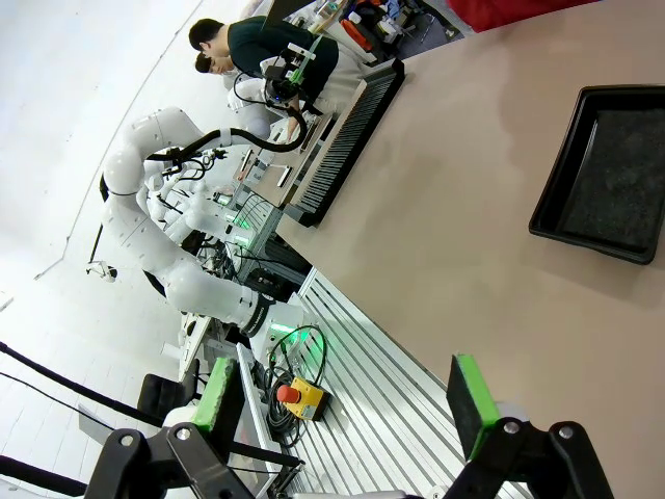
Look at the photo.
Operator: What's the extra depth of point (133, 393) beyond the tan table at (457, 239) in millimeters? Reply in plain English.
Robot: The gap is 2788mm.
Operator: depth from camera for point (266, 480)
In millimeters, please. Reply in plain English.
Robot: Approximately 745mm.
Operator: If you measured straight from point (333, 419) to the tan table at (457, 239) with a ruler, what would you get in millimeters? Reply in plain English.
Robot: Looks like 492mm.
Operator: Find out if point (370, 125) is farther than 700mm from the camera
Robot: Yes.
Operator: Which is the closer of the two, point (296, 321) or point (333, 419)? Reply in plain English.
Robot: Going with point (333, 419).
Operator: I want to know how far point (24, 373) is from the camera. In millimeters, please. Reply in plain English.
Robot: I'd say 2342mm.
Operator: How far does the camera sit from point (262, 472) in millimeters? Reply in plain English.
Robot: Roughly 757mm.
